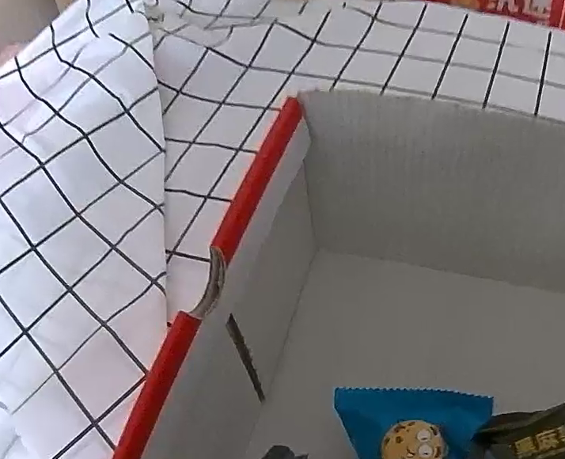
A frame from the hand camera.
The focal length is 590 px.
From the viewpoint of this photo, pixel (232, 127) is 42.6 centimeters away.
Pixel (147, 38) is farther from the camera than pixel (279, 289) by 17.1 centimeters.
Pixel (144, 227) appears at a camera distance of 36.9 centimeters.
